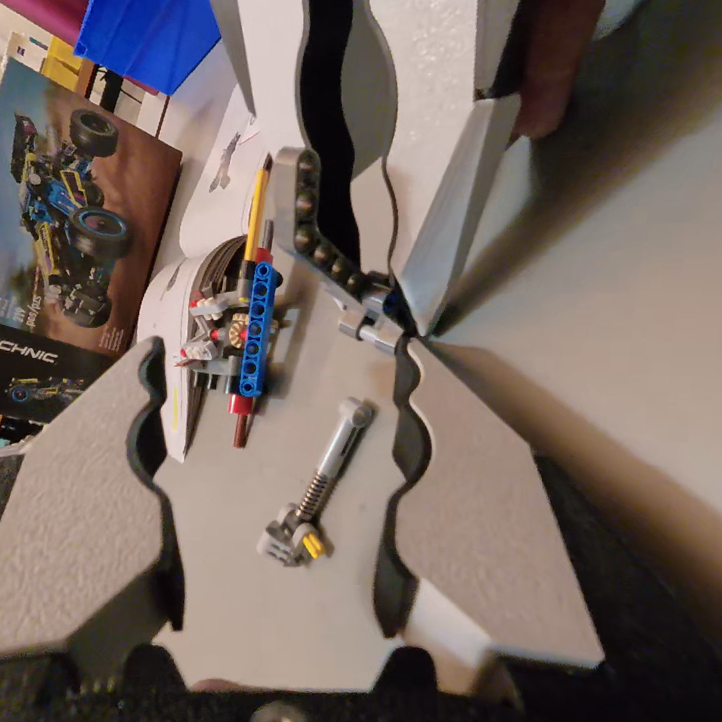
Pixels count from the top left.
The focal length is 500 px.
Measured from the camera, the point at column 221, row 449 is 9in away.
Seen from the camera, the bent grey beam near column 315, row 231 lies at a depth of 5in.
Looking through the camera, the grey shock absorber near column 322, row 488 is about 6in away.
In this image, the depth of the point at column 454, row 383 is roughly 5in.
